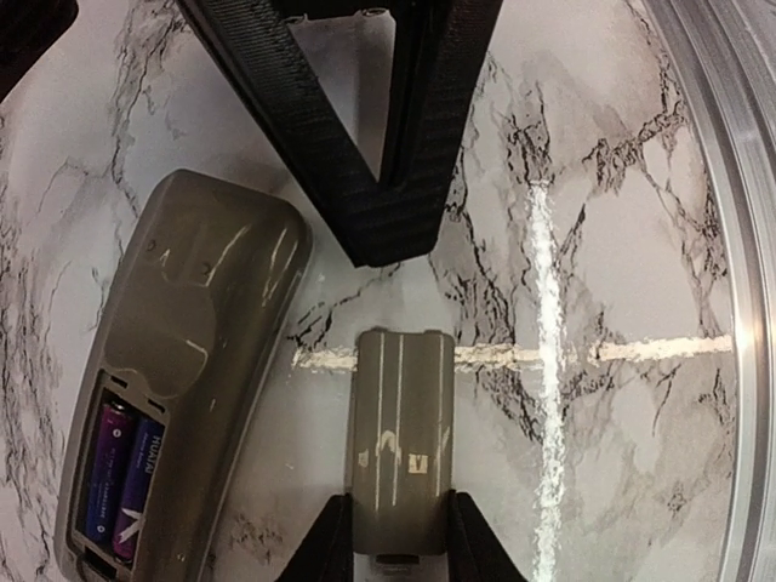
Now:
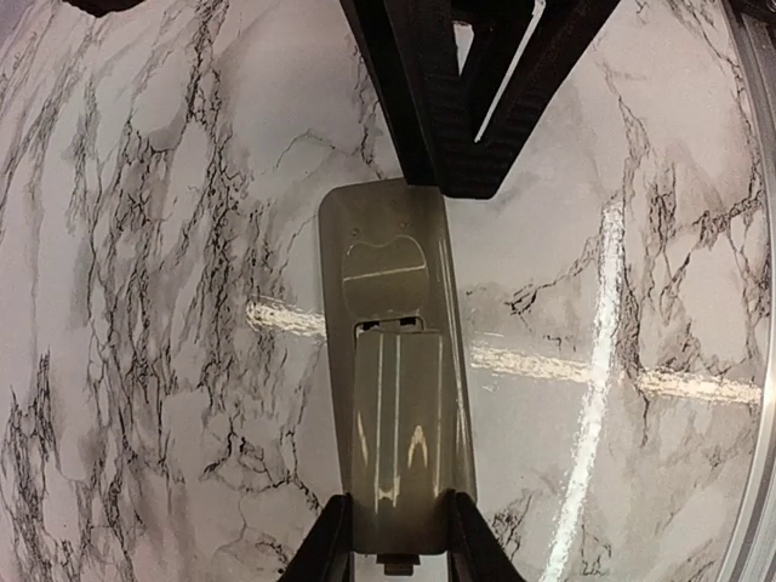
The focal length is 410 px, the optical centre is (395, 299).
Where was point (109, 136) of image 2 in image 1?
out of view
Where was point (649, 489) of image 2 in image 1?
[575, 566]
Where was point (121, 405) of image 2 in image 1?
out of view
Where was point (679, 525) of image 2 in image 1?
out of view
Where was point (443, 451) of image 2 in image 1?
moved
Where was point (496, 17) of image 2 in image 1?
moved
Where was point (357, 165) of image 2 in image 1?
[107, 188]
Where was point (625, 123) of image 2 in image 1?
hidden
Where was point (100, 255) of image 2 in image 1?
out of view
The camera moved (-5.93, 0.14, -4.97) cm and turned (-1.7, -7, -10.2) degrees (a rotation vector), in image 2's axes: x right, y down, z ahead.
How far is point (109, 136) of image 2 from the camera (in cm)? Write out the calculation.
In image 1: out of view, so can't triangulate
Depth by eye ≈ 19.9 cm
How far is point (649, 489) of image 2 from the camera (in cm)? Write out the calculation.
In image 1: (575, 566)
Lens distortion: too large to triangulate
Depth by eye ≈ 13.7 cm
